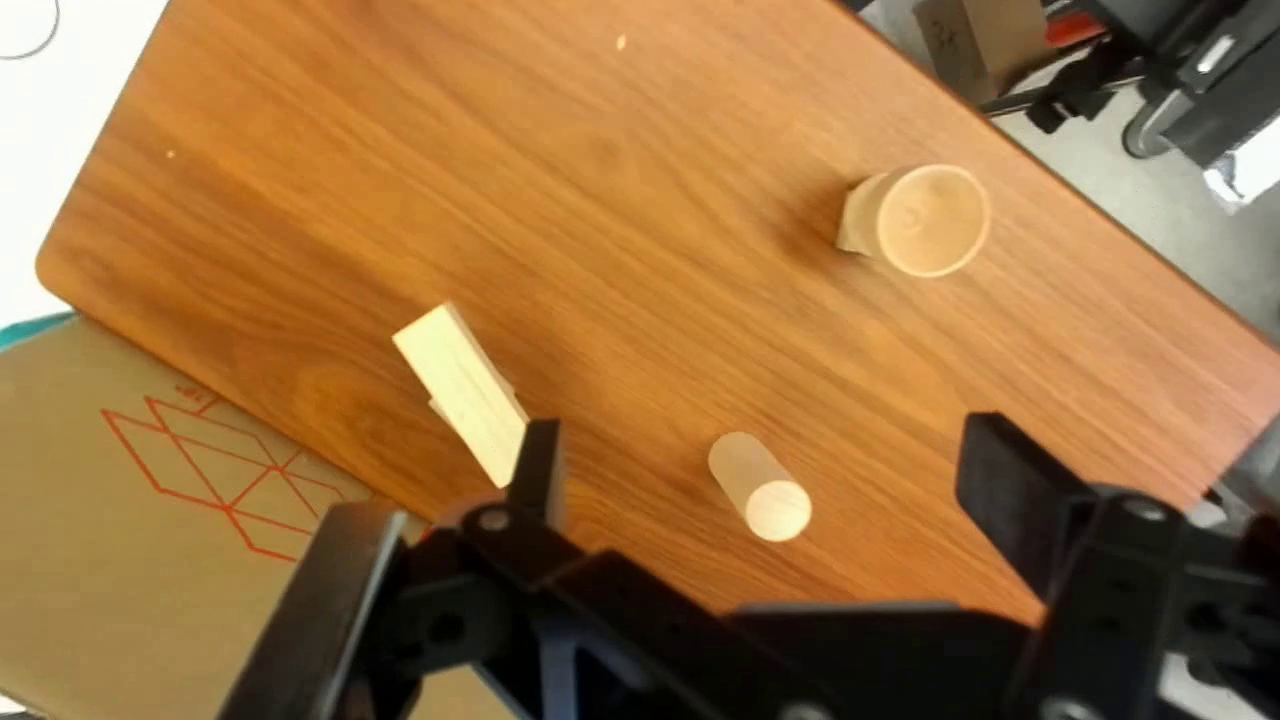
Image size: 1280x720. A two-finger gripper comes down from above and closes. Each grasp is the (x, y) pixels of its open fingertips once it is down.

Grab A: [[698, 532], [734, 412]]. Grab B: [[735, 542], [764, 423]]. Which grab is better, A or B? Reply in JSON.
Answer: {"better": "B", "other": "slips"}

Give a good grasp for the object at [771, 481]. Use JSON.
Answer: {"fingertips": [[746, 531], [765, 437]]}

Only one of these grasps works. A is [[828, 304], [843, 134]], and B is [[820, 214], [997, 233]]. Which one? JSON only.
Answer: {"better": "B", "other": "slips"}

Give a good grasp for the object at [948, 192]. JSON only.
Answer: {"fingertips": [[898, 296], [923, 143]]}

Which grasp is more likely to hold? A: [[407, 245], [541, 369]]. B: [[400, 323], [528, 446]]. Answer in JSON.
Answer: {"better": "B", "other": "slips"}

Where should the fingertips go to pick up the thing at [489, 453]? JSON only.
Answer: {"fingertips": [[409, 316], [527, 447]]}

